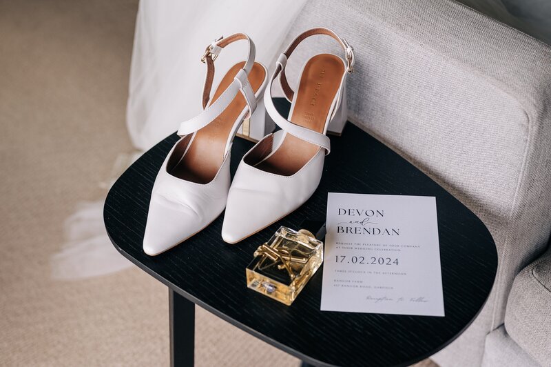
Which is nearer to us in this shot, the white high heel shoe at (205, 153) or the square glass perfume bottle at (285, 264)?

That's the square glass perfume bottle.

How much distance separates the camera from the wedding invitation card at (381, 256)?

About 855 millimeters.

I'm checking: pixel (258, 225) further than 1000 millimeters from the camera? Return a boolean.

False

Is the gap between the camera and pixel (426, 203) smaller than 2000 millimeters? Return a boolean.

True

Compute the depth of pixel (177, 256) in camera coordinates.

848 millimeters, roughly.

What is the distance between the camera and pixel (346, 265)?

Its depth is about 848 millimeters.

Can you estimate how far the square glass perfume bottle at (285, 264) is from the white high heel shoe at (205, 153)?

Around 190 millimeters, point to point.

